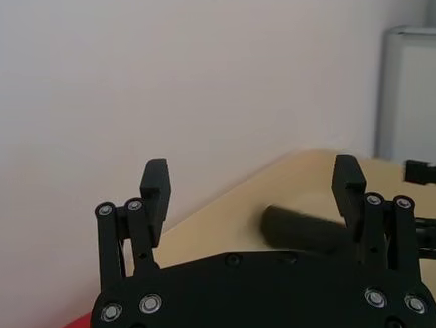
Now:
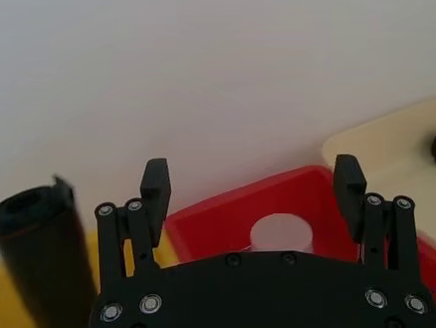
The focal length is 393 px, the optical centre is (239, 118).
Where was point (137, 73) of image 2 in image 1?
out of view
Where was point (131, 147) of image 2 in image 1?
out of view
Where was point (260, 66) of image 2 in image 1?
[30, 181]
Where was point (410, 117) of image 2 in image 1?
[233, 201]
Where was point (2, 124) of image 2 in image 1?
out of view
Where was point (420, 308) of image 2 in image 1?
on the gripper
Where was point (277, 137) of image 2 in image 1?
[70, 263]
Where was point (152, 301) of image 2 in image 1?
on the gripper
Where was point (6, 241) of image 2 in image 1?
out of view
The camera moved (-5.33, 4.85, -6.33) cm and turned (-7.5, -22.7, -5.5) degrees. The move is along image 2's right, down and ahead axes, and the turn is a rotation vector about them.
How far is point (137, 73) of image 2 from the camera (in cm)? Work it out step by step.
Same point in image 1: out of view, so can't triangulate
Depth ≈ 33.7 cm
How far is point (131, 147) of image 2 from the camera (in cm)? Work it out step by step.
Same point in image 1: out of view, so can't triangulate
Depth ≈ 36.0 cm
